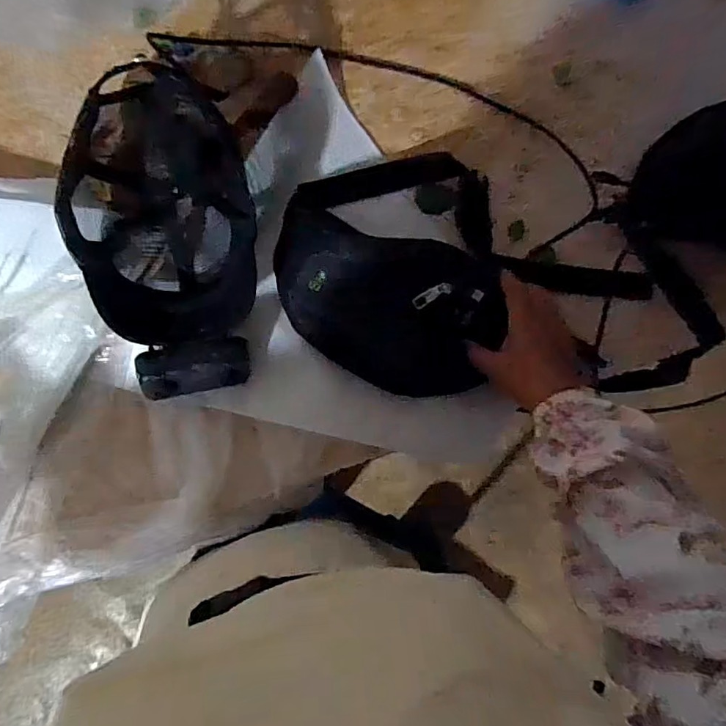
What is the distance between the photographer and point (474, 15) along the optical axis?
62.4 centimetres

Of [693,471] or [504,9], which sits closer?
[504,9]

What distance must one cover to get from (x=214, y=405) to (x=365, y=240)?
0.224 meters

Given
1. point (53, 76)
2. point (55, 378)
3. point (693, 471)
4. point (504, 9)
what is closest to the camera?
point (55, 378)

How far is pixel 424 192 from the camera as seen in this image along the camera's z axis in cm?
58.4

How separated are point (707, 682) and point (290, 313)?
0.415 metres

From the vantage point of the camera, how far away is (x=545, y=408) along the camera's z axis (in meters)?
0.447

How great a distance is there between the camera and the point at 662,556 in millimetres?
365

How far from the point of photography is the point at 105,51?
1.731 ft

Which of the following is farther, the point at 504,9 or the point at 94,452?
the point at 504,9

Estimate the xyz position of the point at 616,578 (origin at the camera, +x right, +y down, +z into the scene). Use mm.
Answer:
(177, 151, 374)

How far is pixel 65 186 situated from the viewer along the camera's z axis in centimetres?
41.9

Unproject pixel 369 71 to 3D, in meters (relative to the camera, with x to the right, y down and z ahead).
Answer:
(0.007, -0.336, 0.592)

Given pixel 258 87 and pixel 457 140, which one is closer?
pixel 258 87

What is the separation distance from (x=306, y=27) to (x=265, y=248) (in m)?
0.271

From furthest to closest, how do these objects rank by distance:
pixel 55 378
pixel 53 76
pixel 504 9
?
1. pixel 504 9
2. pixel 53 76
3. pixel 55 378

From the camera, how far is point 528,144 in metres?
0.604

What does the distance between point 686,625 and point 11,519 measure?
0.557 metres

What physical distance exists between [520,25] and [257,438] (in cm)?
57.9

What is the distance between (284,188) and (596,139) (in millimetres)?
377

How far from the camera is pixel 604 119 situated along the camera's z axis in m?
0.617

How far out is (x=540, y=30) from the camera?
628mm

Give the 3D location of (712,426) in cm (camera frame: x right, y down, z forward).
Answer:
(120.8, 21.8, 185.2)
